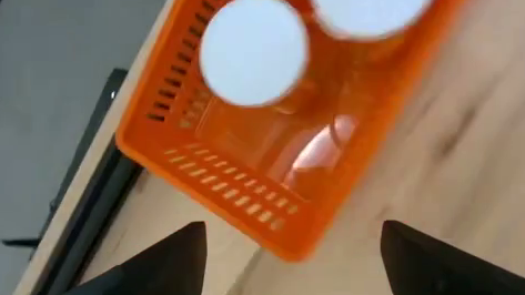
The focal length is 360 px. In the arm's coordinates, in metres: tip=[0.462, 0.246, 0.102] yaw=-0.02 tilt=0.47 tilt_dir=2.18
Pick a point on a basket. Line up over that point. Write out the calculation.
Basket: pixel (270, 165)
Going straight down, the gripper lands at: (320, 222)
Offset right in the picture: about -0.036 m
Offset up in the picture: about 0.027 m
Picture right, in the arm's axes = (cos(yaw), sin(yaw)) = (cos(-0.02), sin(-0.02)) = (1.000, -0.020)
Picture up, in the arm's axes = (-sin(yaw), cos(yaw)) = (0.020, 1.000)
Move = offset right * picture right + offset up * picture up = -0.036 * (1.000, -0.020) + 0.027 * (0.020, 1.000) = (-0.035, 0.028) m
New position = tip + move = (0.462, 0.246) + (-0.035, 0.028) = (0.427, 0.274) m
Distance to move = sqrt((-0.035)^2 + 0.028^2) = 0.045 m
Lined up already (within 0.02 m)? 0.045 >= 0.02, so no
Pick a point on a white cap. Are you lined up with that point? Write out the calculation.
White cap: pixel (255, 38)
Going straight down, the gripper lands at: (320, 222)
Offset right in the picture: about -0.021 m
Offset up in the picture: about 0.075 m
Picture right, in the arm's axes = (cos(yaw), sin(yaw)) = (cos(-0.02), sin(-0.02)) = (1.000, -0.020)
Picture up, in the arm's axes = (-sin(yaw), cos(yaw)) = (0.020, 1.000)
Move = offset right * picture right + offset up * picture up = -0.021 * (1.000, -0.020) + 0.075 * (0.020, 1.000) = (-0.019, 0.075) m
New position = tip + move = (0.462, 0.246) + (-0.019, 0.075) = (0.443, 0.321) m
Distance to move = sqrt((-0.019)^2 + 0.075^2) = 0.077 m
Lined up (within 0.02 m)? 0.077 >= 0.02, so no
